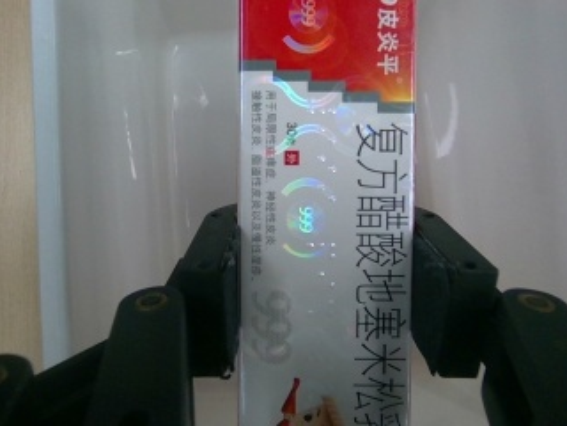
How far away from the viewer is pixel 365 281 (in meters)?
0.089

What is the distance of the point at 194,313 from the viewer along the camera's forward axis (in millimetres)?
75

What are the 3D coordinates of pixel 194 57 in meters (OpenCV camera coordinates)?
(-0.055, -0.096, 0.237)

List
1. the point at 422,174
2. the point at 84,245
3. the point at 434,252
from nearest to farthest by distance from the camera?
the point at 434,252 → the point at 84,245 → the point at 422,174

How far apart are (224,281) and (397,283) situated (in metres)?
0.041

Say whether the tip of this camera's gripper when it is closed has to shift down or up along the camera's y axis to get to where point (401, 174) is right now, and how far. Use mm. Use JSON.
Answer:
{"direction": "up", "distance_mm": 17}

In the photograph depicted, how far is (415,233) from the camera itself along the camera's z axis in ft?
0.298

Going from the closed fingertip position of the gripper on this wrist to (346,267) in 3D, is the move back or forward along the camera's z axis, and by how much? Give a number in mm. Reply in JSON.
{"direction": "back", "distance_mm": 23}

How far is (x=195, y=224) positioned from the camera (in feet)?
0.756

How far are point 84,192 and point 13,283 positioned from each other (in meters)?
0.065

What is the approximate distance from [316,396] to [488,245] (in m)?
0.203

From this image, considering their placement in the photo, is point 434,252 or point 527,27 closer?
point 434,252

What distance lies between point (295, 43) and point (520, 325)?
73mm

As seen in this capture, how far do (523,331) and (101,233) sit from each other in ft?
0.715

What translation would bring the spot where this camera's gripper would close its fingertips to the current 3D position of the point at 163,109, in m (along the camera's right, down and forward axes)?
(-0.082, -0.071, 0.121)

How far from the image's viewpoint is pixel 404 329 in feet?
0.291

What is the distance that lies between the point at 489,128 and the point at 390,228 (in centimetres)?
20.7

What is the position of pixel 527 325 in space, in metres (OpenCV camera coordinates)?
(0.040, 0.018, 0.062)

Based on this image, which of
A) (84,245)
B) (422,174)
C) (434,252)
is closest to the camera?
(434,252)

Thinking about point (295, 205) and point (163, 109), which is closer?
point (295, 205)

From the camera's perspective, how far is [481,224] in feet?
0.811

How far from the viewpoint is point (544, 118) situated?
0.258m

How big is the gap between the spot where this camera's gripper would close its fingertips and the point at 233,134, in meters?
0.142

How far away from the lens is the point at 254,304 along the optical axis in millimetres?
89

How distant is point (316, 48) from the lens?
0.089m

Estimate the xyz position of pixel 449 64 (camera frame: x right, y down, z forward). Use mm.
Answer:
(110, -99, 254)
